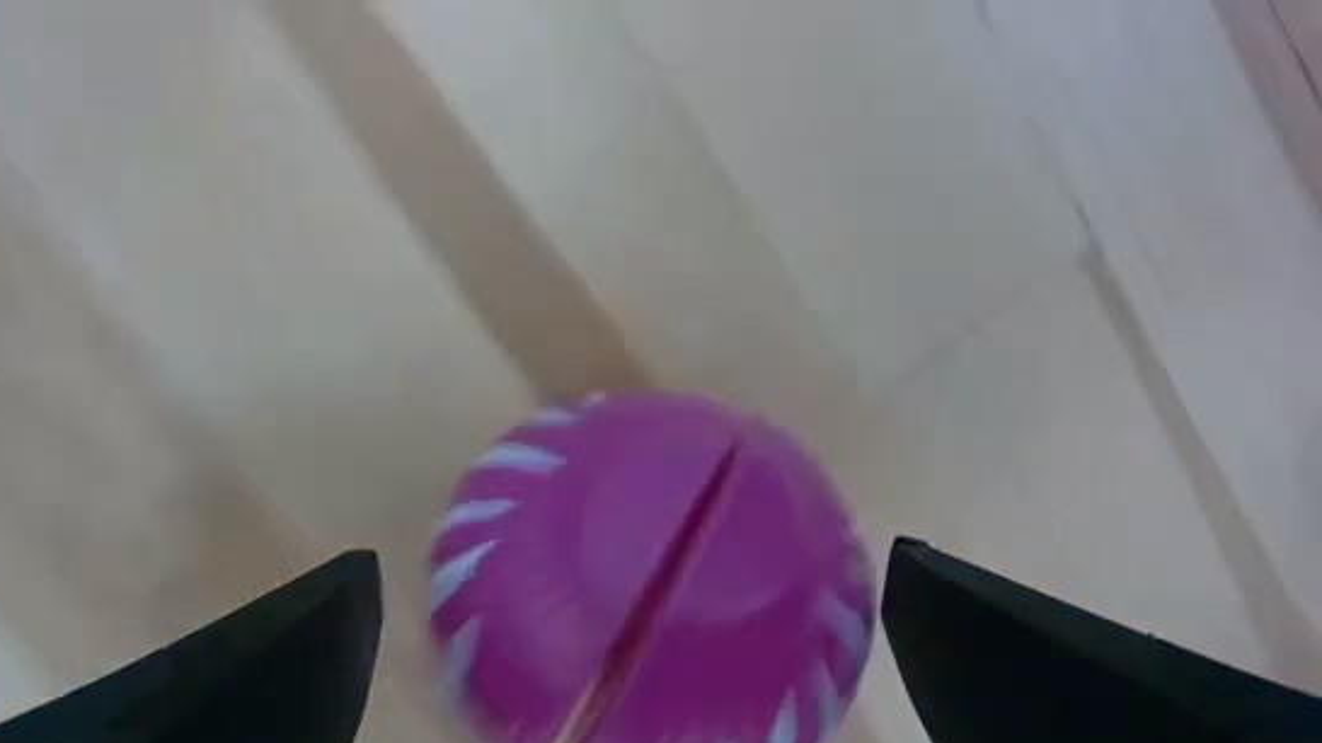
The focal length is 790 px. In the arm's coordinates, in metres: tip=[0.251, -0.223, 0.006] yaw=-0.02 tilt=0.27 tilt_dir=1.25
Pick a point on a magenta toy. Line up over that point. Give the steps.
Magenta toy: at (652, 618)
Spot straight below the gripper: (627, 580)
Offset right in the picture: about -0.002 m
Offset up in the picture: about 0.003 m
Picture right, in the arm's axes = (cos(yaw), sin(yaw)) = (cos(-0.02), sin(-0.02)) = (1.000, -0.020)
Picture up, in the arm's axes = (-sin(yaw), cos(yaw)) = (0.020, 1.000)
Move = offset right * picture right + offset up * picture up = -0.002 * (1.000, -0.020) + 0.003 * (0.020, 1.000) = (-0.002, 0.003) m
Target = tip + move = (0.251, -0.223) + (-0.002, 0.003) = (0.249, -0.220) m
Distance to move = sqrt((-0.002)^2 + 0.003^2) = 0.004 m
Lined up before moving (within 0.02 m)? 0.004 < 0.02, so yes
